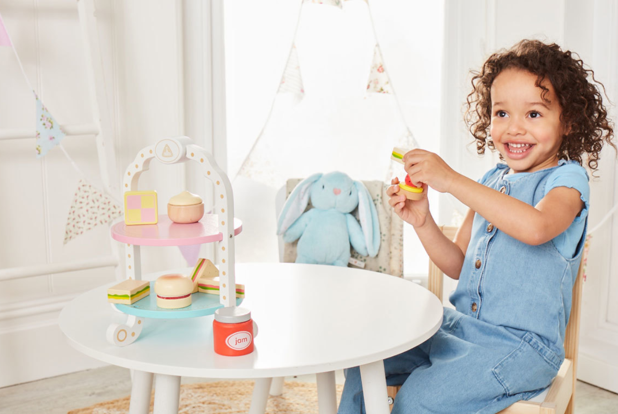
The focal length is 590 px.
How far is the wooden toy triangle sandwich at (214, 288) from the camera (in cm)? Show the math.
Endpoints: (197, 282), (245, 290)
True size ~ 7.9 cm
Apparent size = sqrt((245 - 197)**2 + (290 - 282)**2) = 49 px
Depth = focal length * true size / apparent size = 590 * 7.9 / 49 = 95.1 cm
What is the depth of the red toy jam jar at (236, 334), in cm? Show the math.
Endpoints: (233, 306), (233, 356)
True size ~ 7.1 cm
Apparent size = 356 - 306 = 50 px
Depth = focal length * true size / apparent size = 590 * 7.1 / 50 = 83.8 cm
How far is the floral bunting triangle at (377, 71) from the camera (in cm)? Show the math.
Endpoints: (375, 44), (386, 93)
True size ~ 18.2 cm
Apparent size = sqrt((386 - 375)**2 + (93 - 44)**2) = 50 px
Depth = focal length * true size / apparent size = 590 * 18.2 / 50 = 214.8 cm
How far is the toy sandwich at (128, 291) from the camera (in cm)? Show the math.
Endpoints: (107, 291), (149, 291)
True size ~ 6.5 cm
Apparent size = 149 - 107 = 42 px
Depth = focal length * true size / apparent size = 590 * 6.5 / 42 = 91.3 cm
